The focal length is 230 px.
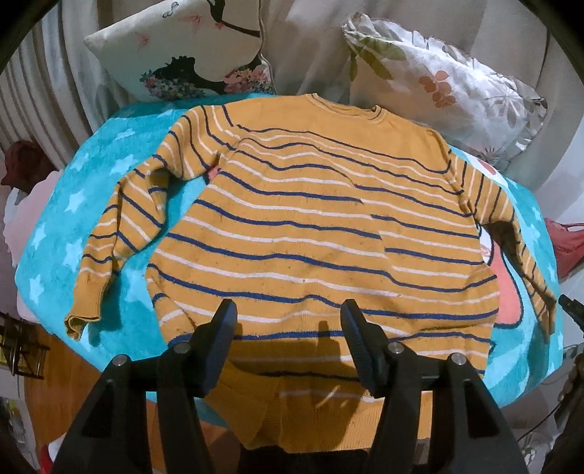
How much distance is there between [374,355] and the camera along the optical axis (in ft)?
0.234

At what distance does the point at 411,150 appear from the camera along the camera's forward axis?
31.4 cm

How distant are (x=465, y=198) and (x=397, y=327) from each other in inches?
9.79

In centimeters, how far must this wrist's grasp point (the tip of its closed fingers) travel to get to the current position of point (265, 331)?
6.0

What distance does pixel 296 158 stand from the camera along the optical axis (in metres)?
0.266

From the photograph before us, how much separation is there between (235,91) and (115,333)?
1.469 ft

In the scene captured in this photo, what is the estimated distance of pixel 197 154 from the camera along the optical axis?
0.275 metres

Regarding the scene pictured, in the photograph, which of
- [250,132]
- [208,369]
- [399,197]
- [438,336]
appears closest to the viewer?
[208,369]

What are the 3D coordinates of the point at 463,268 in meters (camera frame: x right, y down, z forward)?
(0.215, 0.031, 0.216)

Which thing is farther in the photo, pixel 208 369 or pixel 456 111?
pixel 456 111

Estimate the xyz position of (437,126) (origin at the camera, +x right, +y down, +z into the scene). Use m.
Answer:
(0.302, -0.242, 0.340)

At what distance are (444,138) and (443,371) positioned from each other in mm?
489

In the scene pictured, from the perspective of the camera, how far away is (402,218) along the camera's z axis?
0.248 m

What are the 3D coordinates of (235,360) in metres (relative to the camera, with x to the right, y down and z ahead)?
(-0.044, 0.095, 0.162)

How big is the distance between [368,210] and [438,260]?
10.4 centimetres

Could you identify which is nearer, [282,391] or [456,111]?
[282,391]

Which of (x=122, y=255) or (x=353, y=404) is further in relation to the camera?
(x=122, y=255)

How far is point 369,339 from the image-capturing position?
81 mm

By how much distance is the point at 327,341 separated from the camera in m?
0.165

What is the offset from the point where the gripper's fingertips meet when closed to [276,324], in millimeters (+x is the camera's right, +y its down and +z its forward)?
(-11, 31, 47)

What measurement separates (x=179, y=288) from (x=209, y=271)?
0.111 feet

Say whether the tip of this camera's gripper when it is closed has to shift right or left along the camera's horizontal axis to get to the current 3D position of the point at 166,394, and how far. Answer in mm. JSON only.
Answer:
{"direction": "left", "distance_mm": 38}

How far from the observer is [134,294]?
19.2 cm

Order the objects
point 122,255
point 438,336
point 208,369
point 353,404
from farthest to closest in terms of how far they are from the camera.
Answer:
point 122,255
point 438,336
point 353,404
point 208,369

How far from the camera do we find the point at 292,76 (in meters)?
0.381

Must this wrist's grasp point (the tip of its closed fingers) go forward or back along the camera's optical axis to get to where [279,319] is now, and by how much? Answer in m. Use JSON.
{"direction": "forward", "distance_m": 0.049}

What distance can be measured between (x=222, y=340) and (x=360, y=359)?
0.059 meters
